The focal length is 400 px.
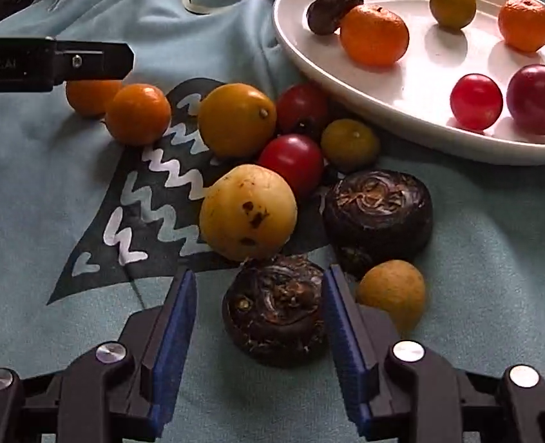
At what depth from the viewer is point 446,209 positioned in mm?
159

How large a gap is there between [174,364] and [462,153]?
0.15 meters

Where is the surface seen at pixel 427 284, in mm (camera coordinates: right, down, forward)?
(60, 26, 146)

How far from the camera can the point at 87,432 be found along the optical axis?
2.21 inches

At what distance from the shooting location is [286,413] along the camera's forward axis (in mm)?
128

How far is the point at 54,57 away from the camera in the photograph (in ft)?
0.38

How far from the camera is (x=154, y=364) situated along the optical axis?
79 mm

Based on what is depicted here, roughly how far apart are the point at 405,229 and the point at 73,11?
0.37m

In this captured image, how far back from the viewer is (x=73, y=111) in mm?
240

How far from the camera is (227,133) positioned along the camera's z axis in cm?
18.4

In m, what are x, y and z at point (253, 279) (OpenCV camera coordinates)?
(-0.007, 0.021, 0.141)

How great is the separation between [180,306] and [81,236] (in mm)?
102

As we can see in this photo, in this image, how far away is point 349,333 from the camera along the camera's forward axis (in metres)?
0.09

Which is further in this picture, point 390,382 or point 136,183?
point 136,183

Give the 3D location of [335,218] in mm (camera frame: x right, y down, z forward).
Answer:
(25, -1, 154)

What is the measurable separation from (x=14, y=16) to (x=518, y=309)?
0.55m

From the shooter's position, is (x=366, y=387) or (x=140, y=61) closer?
(x=366, y=387)

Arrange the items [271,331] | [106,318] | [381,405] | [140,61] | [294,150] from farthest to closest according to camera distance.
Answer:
[140,61] → [294,150] → [106,318] → [271,331] → [381,405]

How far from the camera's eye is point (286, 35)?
0.22 meters

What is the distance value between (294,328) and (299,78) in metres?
0.15

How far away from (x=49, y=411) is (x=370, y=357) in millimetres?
68

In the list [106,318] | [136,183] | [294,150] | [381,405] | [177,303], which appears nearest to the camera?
[381,405]

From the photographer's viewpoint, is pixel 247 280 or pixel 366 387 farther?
pixel 247 280
